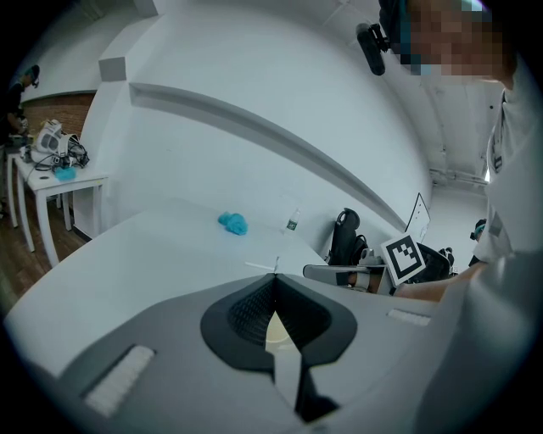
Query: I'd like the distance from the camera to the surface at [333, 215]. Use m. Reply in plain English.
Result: The z-distance from the camera to the surface at [333, 215] is 1.345m.
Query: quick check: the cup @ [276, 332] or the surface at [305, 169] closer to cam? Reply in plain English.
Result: Of the cup @ [276, 332] and the surface at [305, 169], the shallower in depth is the cup @ [276, 332].
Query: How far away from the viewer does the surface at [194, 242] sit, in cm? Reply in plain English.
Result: Looking through the camera, the surface at [194, 242] is about 42.5cm away.
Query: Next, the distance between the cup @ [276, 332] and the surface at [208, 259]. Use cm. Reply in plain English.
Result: The cup @ [276, 332] and the surface at [208, 259] are 29.0cm apart.
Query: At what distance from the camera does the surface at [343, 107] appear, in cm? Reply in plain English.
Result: In this image, the depth of the surface at [343, 107] is roughly 88.3cm.
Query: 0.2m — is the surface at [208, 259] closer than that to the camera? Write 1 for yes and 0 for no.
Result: 0
